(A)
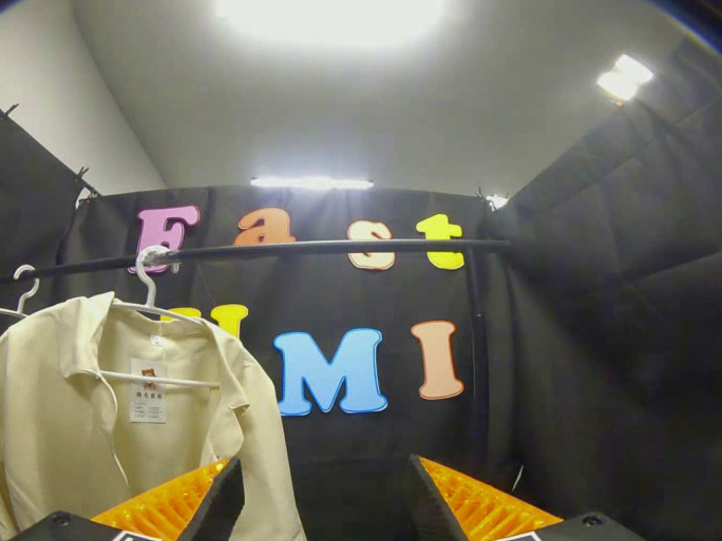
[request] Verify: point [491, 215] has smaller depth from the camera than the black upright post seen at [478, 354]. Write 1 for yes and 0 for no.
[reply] 0
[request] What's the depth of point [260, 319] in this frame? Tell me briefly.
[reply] Maybe 104.5 centimeters.
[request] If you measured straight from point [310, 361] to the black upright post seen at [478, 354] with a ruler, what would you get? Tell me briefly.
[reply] Best guess: 56.7 centimeters.
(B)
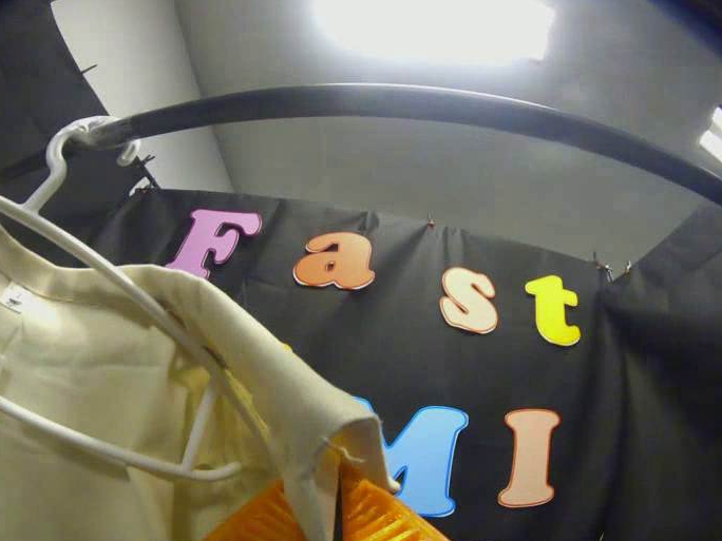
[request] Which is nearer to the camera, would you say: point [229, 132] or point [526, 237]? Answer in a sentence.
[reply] Point [229, 132] sits closer.
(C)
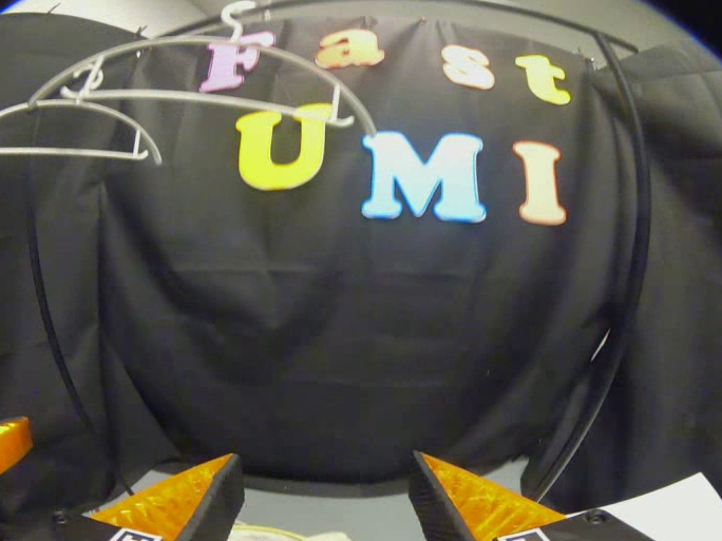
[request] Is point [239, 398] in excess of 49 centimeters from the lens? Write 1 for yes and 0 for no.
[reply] 1
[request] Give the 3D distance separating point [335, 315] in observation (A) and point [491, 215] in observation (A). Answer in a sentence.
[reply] I'd say 80.6 centimeters.
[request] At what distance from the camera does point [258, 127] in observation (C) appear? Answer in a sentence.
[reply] I'd say 90.0 centimeters.
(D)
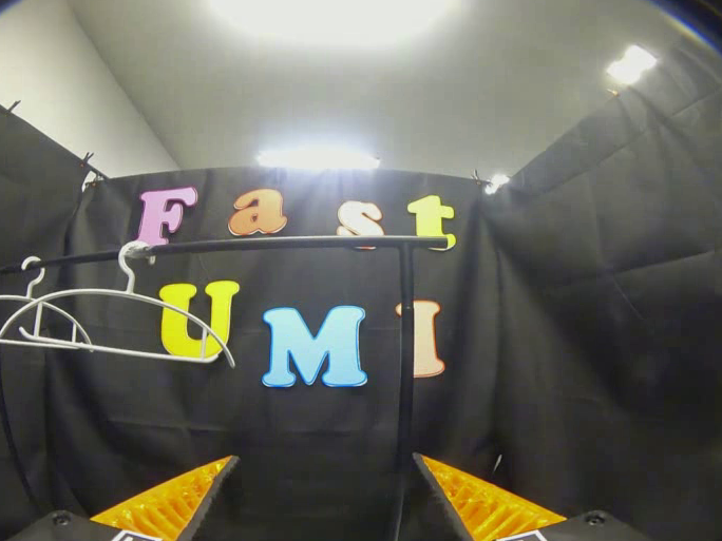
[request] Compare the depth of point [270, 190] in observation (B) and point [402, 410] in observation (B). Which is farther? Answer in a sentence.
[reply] I'd go with point [270, 190] in observation (B).
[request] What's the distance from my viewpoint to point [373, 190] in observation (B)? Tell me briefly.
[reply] Roughly 249.4 centimeters from the viewpoint.
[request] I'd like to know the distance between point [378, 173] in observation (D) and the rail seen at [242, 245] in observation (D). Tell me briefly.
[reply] roughly 107.8 centimeters
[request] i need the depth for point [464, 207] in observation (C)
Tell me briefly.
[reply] Approximately 91.7 centimeters.
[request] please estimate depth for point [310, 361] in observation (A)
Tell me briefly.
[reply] 100.2 centimeters or so.
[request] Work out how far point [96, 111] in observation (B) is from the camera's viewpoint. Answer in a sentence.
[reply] Point [96, 111] in observation (B) sits about 79.5 centimeters away.
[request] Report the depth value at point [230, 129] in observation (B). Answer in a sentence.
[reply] I'd say 219.7 centimeters.
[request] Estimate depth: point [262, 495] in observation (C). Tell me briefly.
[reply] Depth: 90.7 centimeters.
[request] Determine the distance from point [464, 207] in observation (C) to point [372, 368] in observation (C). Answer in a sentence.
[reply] That's roughly 59.3 centimeters.
